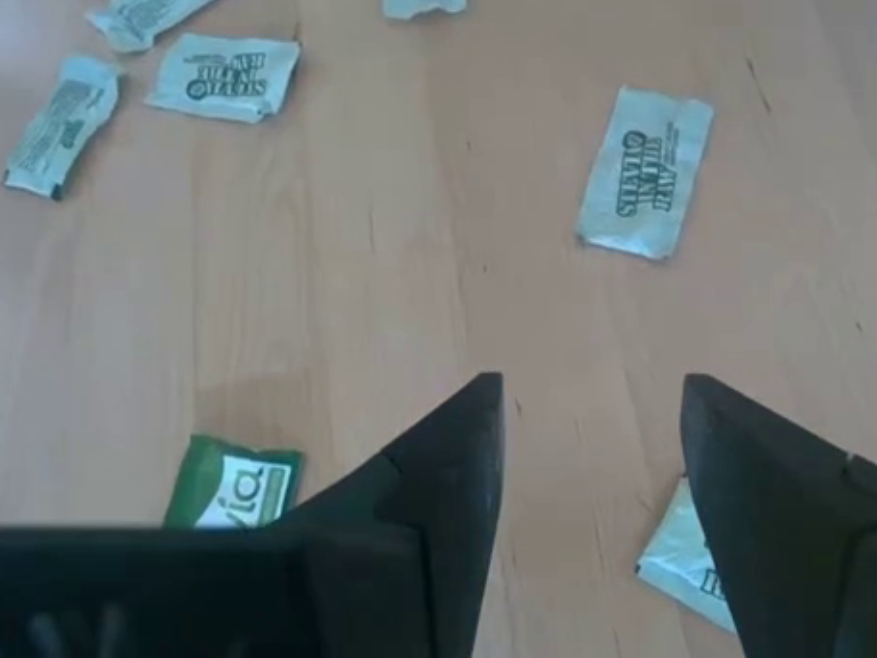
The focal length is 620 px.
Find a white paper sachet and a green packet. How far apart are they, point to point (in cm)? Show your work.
White paper sachet: at (79, 108), depth ≈ 24.6 cm
Green packet: at (233, 493), depth ≈ 19.3 cm
Offset across the image ≈ 16.3 cm
Depth offset = 24.6 - 19.3 = 5.3 cm
Distance = sqrt(offset across the image^2 + depth offset^2) = sqrt(16.3^2 + 5.3^2) = 17.1 cm
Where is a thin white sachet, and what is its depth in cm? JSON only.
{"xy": [225, 77], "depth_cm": 24.3}
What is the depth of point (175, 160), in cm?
23.6
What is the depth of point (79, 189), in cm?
23.7
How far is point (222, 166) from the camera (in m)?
0.23
